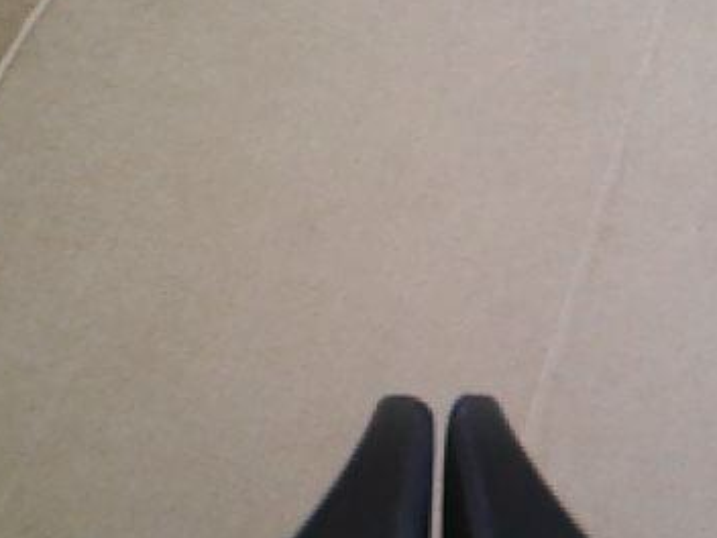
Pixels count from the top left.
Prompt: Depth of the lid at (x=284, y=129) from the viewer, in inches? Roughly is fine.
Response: 12 inches

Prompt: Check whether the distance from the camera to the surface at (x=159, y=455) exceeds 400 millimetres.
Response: no

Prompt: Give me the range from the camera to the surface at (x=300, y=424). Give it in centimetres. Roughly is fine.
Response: 26 centimetres

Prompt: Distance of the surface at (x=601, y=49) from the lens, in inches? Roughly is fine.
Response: 12 inches

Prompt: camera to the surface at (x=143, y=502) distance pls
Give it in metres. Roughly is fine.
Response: 0.26 metres

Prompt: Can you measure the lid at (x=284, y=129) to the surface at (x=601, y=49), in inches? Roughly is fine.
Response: 4 inches

